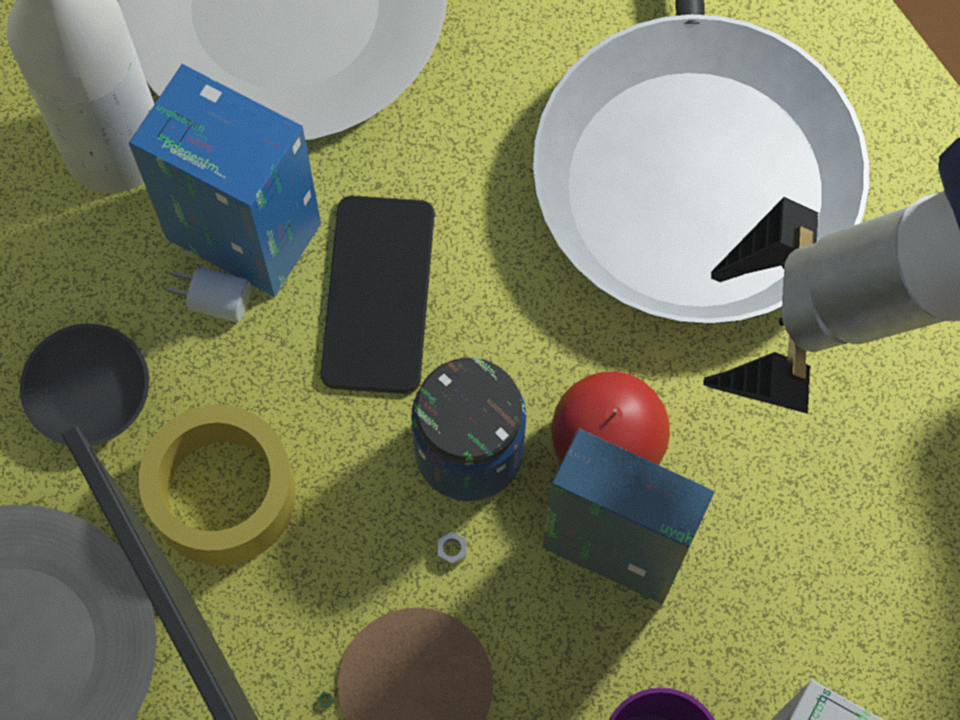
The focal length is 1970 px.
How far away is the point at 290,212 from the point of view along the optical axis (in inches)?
53.28

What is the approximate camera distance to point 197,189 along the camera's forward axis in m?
1.289

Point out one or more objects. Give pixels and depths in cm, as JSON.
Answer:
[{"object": "nut", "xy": [452, 538], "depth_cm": 135.8}]

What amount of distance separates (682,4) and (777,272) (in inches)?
8.29

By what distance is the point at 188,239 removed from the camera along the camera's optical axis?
1.406 metres

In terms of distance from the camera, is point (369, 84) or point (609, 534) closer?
point (609, 534)

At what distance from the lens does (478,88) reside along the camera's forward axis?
58.15 inches

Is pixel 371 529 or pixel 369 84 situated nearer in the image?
pixel 371 529

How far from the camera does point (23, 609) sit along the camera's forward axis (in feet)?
4.420

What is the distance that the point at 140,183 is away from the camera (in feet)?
4.755

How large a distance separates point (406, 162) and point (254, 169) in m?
0.209

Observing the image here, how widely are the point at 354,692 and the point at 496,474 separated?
176mm

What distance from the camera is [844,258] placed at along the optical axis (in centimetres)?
106.4

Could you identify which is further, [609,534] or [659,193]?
[659,193]

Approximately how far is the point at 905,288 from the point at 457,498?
43.0cm

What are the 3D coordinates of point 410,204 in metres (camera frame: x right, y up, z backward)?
(-0.051, 0.114, -1.438)

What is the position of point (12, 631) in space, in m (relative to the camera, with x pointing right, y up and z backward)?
(-0.319, -0.185, -1.342)

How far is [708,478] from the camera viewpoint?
1.382 metres
